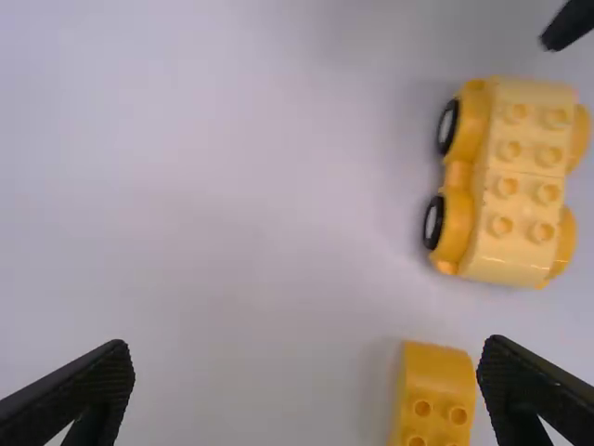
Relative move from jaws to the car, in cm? 8.7 centimeters to the right, 2.4 centimeters up, 7.2 centimeters forward
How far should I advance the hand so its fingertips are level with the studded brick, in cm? 4.3 centimeters
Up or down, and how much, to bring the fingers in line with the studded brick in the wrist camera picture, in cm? 6.8 centimeters down
